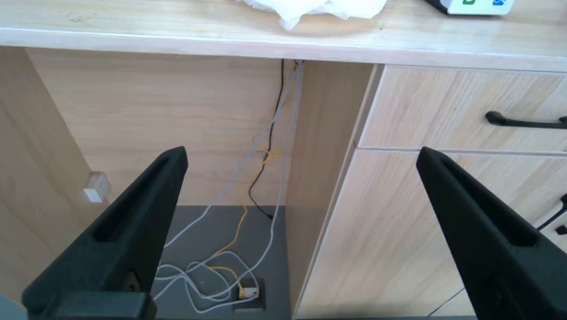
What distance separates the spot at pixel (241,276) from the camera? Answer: 104.9 centimetres
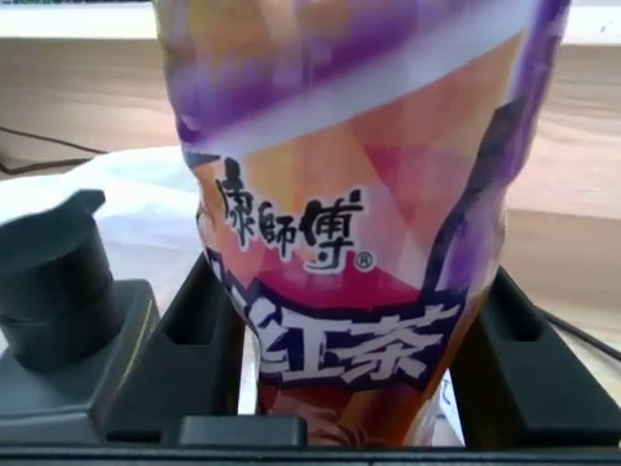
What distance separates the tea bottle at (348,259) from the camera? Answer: 6.5 centimetres
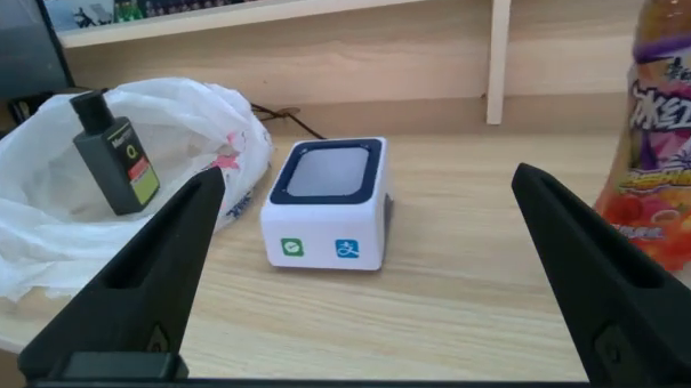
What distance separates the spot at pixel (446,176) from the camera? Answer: 39.5 centimetres
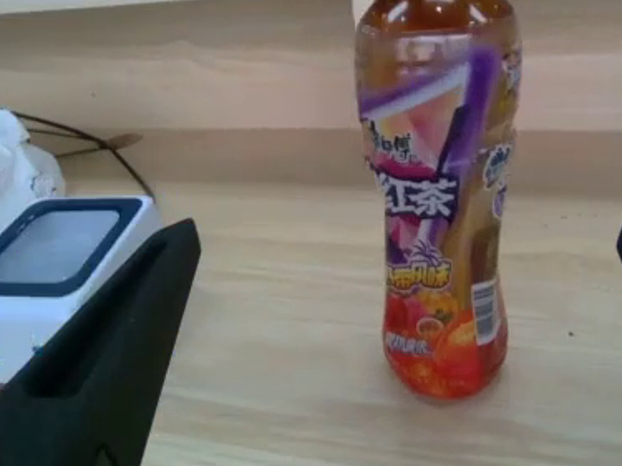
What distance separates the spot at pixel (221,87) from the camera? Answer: 62.9 centimetres
